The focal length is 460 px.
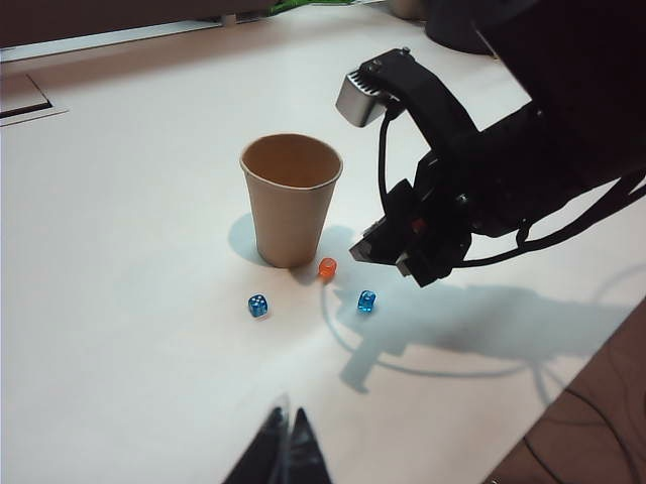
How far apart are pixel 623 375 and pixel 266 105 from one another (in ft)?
3.405

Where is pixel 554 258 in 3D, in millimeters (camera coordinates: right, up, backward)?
(211, -15, -436)

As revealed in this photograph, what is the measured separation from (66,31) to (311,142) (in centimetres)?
44.1

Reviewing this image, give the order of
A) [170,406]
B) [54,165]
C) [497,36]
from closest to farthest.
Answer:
[497,36] < [170,406] < [54,165]

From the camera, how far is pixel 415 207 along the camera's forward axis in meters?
0.259

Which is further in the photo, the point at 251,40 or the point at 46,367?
the point at 251,40

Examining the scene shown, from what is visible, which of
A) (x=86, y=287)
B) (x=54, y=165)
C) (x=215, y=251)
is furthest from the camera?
(x=54, y=165)

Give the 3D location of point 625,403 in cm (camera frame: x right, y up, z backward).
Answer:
(65.7, -36.0, -102.8)

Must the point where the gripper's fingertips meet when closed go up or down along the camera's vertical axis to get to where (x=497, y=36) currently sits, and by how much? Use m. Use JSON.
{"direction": "up", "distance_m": 0.123}

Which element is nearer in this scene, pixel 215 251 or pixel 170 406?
pixel 170 406

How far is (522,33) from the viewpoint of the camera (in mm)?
182

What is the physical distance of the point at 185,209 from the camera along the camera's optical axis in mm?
425

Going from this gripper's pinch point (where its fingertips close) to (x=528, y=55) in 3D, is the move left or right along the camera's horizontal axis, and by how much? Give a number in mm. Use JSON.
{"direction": "right", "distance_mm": 89}

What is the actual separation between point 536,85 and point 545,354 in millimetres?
234

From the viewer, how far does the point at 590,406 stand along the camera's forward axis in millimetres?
1015

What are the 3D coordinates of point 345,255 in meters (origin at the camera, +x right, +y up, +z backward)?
(0.013, -0.011, -0.407)

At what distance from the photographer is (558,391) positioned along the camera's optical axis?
1.091 ft

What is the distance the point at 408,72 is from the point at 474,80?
20.26 inches

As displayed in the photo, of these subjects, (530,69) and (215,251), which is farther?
(215,251)

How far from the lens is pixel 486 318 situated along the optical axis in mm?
374

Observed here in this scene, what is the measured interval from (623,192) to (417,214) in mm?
99

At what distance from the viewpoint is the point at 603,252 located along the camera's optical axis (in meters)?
0.451

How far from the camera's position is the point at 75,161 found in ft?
1.491

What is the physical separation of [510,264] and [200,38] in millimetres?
563

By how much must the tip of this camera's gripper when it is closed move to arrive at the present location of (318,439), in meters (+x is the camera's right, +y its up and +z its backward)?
(0.001, -0.085, -0.193)

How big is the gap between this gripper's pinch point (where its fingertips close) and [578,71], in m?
0.172

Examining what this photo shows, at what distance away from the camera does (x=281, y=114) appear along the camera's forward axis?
1.870ft
